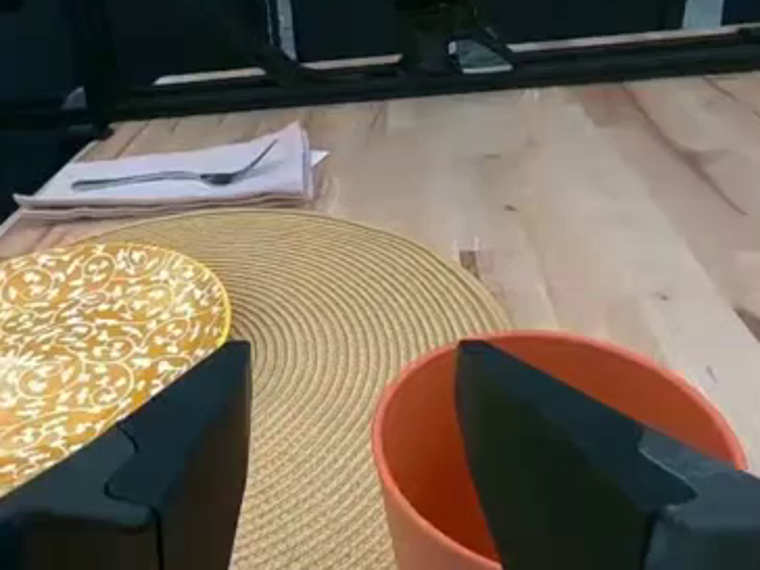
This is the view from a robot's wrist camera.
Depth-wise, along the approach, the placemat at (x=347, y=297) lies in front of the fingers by 26.5 centimeters.
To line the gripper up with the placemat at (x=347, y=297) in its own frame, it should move 2.3 centimeters to the right and 10.9 centimeters down.
